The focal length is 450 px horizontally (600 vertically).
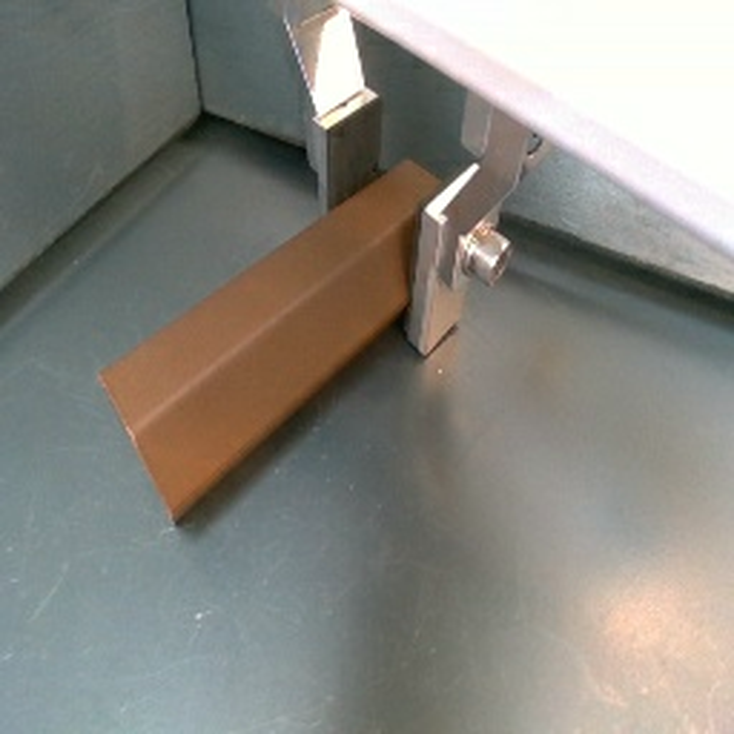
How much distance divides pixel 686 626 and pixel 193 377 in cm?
12.3

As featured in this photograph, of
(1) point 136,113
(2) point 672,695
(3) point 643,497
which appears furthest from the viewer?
(1) point 136,113

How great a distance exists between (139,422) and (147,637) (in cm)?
3.5

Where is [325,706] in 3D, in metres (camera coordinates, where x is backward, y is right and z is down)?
(-0.092, -0.007, 0.052)

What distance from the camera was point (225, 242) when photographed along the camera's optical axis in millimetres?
166

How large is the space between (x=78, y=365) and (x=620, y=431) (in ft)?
0.527

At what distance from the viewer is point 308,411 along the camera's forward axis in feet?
0.423

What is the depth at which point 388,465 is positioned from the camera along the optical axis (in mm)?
120

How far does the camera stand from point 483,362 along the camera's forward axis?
0.140 m

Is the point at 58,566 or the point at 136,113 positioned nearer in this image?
the point at 58,566

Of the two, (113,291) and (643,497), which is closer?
(643,497)

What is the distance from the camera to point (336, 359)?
0.136 meters

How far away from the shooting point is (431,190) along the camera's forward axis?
0.149 metres

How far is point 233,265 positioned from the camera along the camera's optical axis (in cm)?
15.9

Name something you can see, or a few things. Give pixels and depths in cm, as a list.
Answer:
- grey floor [546, 574]: 10.7 cm

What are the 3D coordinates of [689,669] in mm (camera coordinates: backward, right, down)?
(-97, 72, 49)

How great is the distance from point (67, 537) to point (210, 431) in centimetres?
3.9

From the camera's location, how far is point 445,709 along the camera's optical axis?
3.62 inches
